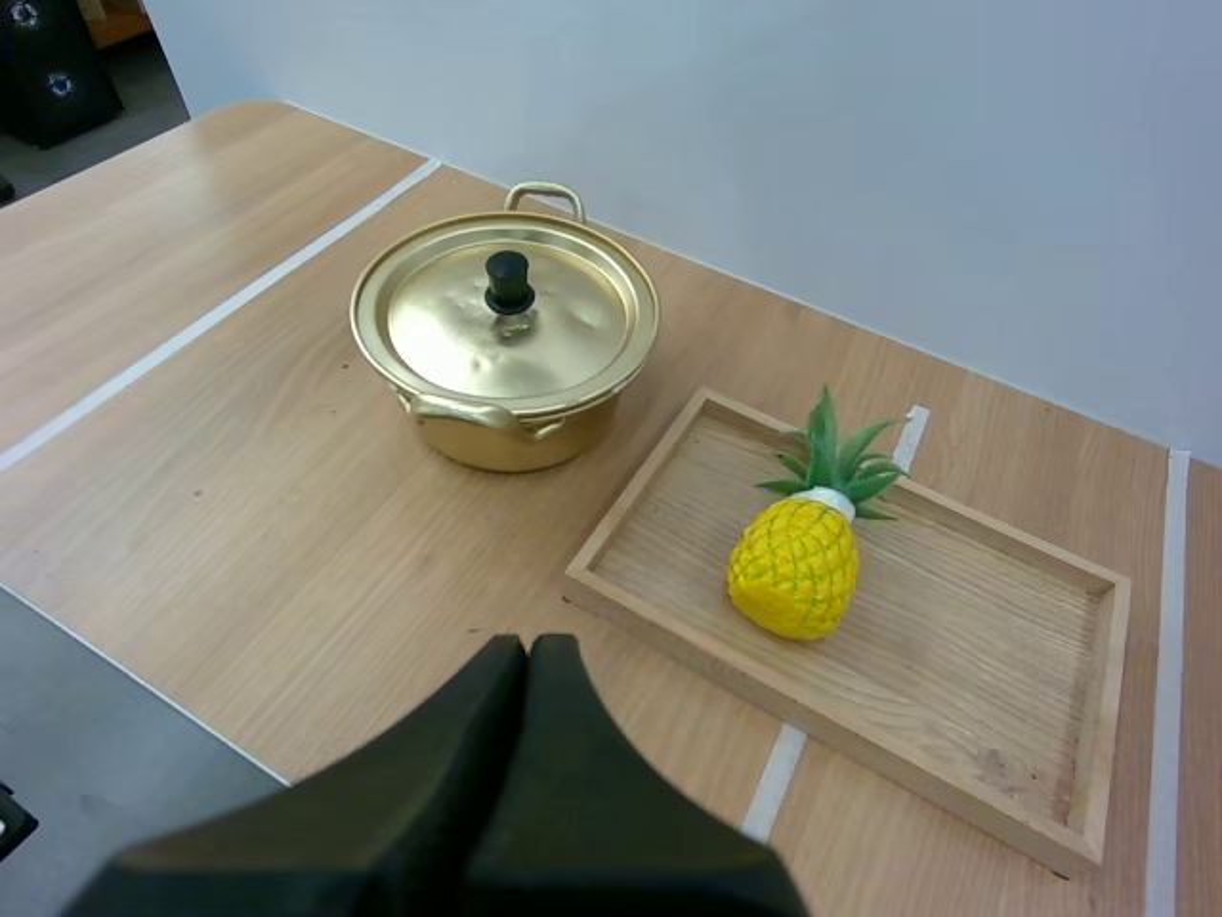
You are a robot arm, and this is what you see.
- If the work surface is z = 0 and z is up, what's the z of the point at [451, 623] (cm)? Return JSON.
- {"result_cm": 0.0}
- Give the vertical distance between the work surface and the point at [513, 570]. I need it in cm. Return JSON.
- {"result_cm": 0.0}
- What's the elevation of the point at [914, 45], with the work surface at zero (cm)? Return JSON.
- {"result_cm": 18.8}
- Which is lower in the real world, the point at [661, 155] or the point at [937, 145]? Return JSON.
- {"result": "point at [661, 155]"}
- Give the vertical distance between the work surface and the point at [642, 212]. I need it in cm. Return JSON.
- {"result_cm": 2.3}
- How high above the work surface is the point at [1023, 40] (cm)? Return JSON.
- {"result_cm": 20.4}
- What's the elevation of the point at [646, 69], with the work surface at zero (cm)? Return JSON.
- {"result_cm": 13.0}
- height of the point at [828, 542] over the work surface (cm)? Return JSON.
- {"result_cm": 6.6}
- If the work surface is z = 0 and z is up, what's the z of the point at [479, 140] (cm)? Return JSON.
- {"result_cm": 3.3}
